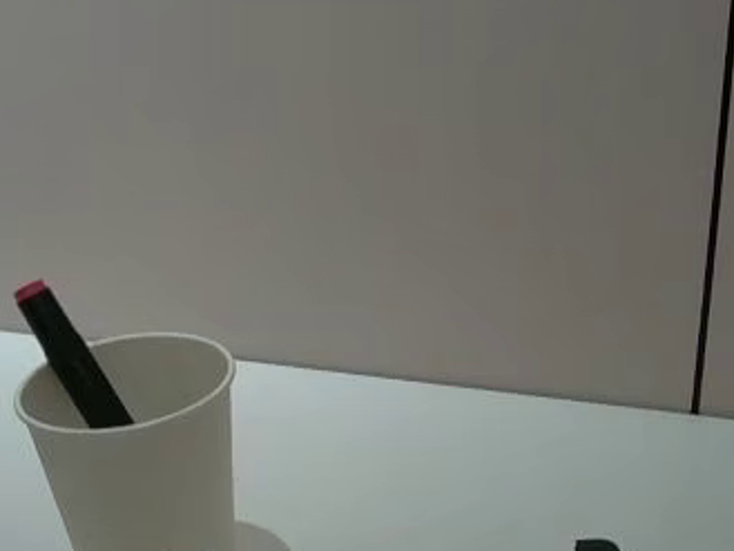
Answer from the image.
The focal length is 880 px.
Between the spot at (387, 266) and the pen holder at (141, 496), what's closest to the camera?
the pen holder at (141, 496)

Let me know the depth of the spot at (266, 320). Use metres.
0.615 metres

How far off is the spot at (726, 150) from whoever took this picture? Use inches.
18.5 inches

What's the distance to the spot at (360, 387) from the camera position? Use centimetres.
58.2 centimetres

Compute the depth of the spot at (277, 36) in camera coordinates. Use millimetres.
534 millimetres

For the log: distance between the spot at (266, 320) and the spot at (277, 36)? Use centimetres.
19.3 centimetres

